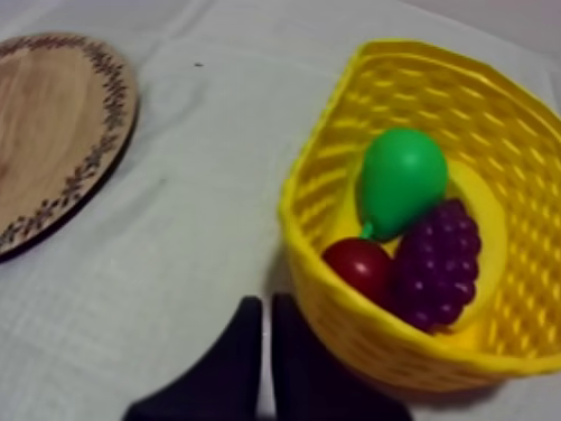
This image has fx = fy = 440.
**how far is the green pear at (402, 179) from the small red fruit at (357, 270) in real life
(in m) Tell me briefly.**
0.070m

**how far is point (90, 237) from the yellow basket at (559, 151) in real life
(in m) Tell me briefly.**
0.344m

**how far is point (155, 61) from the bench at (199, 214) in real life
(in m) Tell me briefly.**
0.195m

